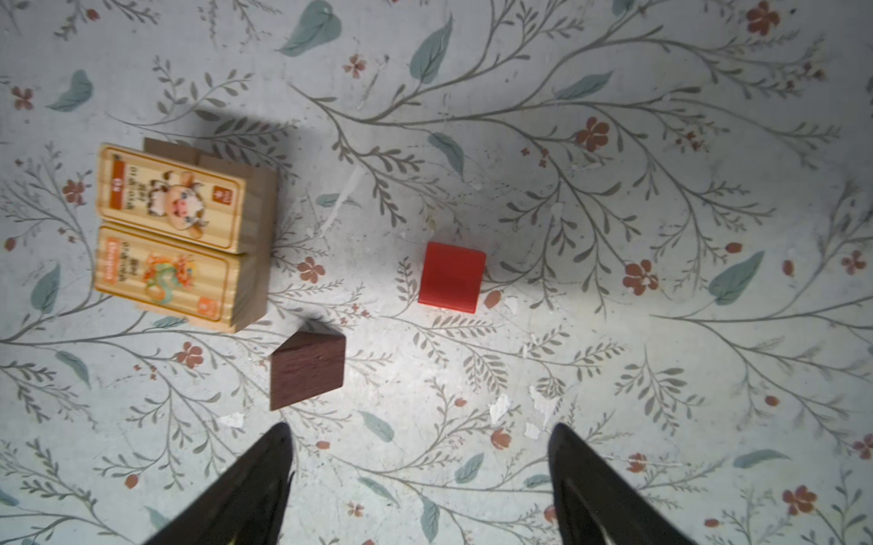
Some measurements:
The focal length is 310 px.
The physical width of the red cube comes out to 3 centimetres.
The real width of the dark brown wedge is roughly 4 centimetres.
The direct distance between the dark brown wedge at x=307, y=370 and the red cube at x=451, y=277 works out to 9 centimetres.
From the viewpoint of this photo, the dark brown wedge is 16 centimetres away.
